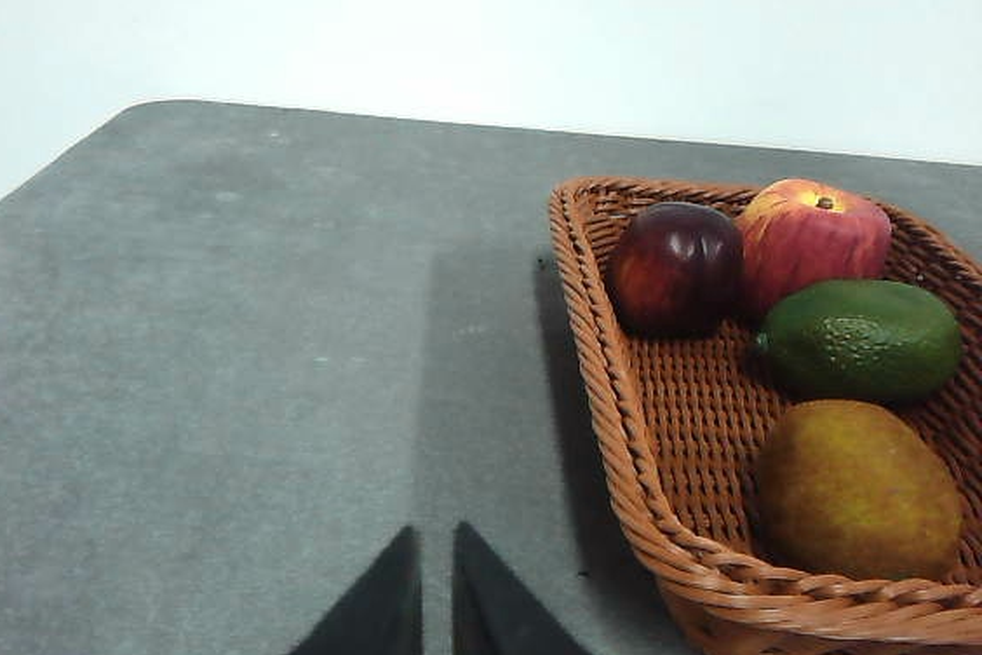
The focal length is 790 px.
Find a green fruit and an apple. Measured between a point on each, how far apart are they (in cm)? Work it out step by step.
Green fruit: at (880, 340), depth ≈ 32.1 cm
Apple: at (810, 230), depth ≈ 36.0 cm
Difference across the image ≈ 5.2 cm
Depth difference = 36.0 - 32.1 = 3.9 cm
Straight-line distance = sqrt(difference across the image^2 + depth difference^2) = sqrt(5.2^2 + 3.9^2) = 6.5 cm
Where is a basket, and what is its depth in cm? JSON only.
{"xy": [681, 418], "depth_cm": 33.6}
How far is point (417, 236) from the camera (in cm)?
50.0
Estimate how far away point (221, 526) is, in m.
0.28
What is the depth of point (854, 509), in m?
0.24
